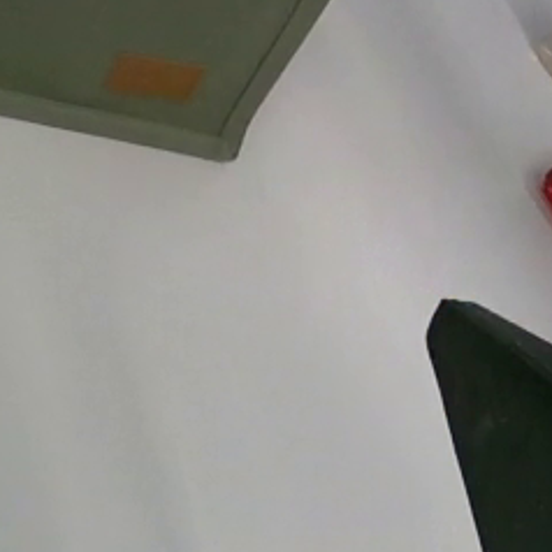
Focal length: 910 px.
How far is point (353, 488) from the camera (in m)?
0.435
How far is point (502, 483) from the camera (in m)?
0.122
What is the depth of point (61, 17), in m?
0.434
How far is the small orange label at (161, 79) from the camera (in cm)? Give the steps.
Real size ≈ 4.8 cm
Opposite edges: (109, 72), (198, 84)
Apparent size = √((198 - 109)² + (84 - 72)²) = 90 px
Distance from the camera = focal length · real size / apparent size = 910 · 4.8 / 90 = 48.5 cm
